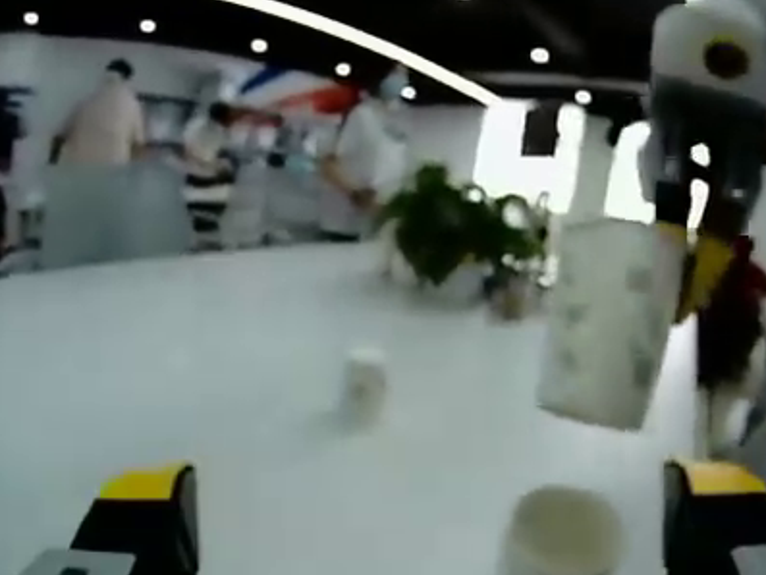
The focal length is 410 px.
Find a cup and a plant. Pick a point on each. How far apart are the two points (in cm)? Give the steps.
Cup: pixel (564, 533), depth ≈ 19.7 cm
Plant: pixel (448, 224), depth ≈ 80.3 cm
Difference across the image ≈ 27.3 cm
Depth difference = 80.3 - 19.7 = 60.6 cm
Total distance = sqrt(difference across the image^2 + depth difference^2) = sqrt(27.3^2 + 60.6^2) = 66.5 cm
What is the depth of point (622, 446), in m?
0.45
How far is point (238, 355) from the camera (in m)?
0.54
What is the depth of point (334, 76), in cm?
544.2
